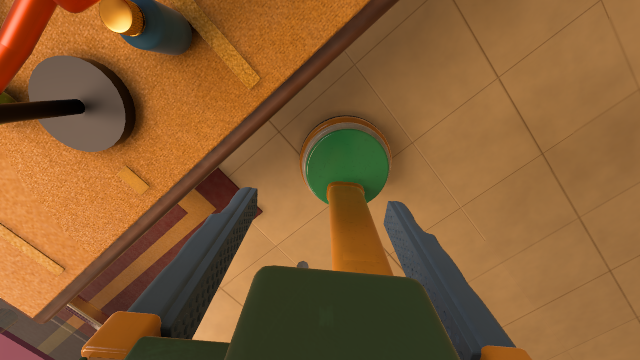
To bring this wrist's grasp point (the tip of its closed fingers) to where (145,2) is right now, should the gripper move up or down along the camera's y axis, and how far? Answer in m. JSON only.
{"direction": "up", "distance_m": 0.253}

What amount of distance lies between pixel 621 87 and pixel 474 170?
0.692m

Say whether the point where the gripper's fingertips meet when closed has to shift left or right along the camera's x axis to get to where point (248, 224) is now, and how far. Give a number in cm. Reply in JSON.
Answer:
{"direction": "left", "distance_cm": 4.1}

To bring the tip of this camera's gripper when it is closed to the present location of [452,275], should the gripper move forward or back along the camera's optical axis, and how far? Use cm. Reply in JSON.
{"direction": "back", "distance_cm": 6.7}

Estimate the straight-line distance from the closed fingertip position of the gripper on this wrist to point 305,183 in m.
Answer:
1.063

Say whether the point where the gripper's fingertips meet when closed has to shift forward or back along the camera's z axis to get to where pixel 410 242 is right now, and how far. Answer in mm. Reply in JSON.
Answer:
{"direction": "back", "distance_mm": 45}

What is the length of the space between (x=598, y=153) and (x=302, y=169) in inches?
56.24

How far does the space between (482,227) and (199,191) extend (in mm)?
1499

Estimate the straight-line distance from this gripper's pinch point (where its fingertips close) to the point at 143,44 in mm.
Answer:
382

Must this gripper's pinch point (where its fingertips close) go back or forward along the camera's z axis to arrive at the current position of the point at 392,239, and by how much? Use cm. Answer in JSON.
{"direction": "back", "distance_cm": 1.9}

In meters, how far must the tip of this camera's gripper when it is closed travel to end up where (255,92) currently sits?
0.379

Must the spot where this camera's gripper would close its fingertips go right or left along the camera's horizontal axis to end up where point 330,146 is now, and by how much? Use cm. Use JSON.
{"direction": "right", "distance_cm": 4.1}

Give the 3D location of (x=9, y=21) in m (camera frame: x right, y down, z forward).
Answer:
(-0.331, -0.169, 0.282)

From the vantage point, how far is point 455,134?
49.29 inches

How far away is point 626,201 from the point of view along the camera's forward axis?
1.364 m

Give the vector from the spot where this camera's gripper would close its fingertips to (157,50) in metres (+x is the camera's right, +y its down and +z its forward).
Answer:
(-0.244, -0.210, 0.228)

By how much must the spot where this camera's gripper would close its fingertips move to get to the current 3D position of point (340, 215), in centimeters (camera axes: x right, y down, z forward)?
(6.4, 9.7, 67.9)

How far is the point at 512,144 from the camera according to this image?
126.6cm

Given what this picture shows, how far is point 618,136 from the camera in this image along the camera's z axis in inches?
49.21

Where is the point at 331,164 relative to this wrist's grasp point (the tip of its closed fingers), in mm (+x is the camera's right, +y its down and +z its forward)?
(46, -81, 931)
